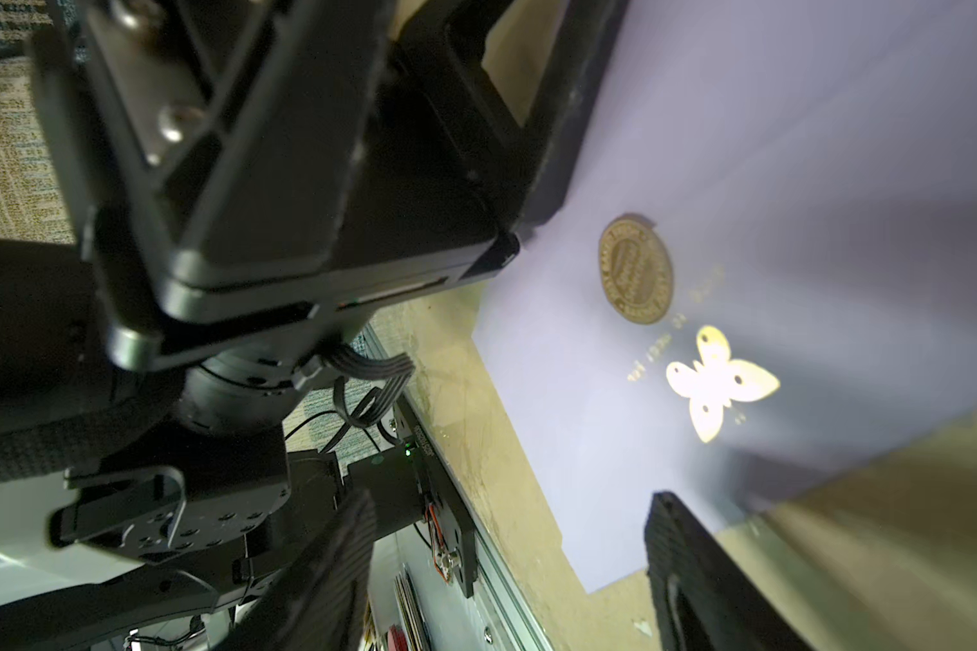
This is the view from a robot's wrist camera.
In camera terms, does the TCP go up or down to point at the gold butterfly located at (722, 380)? Up.
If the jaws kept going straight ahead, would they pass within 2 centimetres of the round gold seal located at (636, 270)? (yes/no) No.
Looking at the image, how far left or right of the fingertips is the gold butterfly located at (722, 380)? Right: 4.3 centimetres.
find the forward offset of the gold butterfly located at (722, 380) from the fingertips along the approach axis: 0.9 centimetres.
